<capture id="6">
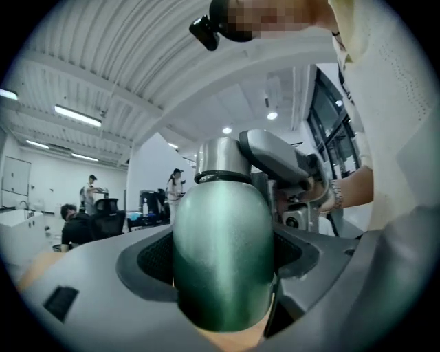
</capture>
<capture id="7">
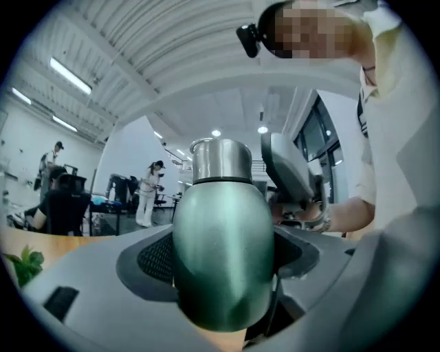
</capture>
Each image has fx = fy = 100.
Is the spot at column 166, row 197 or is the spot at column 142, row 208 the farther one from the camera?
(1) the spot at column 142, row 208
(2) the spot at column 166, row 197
2

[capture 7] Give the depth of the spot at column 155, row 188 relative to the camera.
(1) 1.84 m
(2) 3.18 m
1

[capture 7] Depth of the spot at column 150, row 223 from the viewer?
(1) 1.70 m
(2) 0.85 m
1

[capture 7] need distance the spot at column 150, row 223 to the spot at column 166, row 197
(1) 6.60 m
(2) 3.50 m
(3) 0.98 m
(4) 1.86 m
4

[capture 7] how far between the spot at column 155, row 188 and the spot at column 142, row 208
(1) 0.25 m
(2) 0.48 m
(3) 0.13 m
2

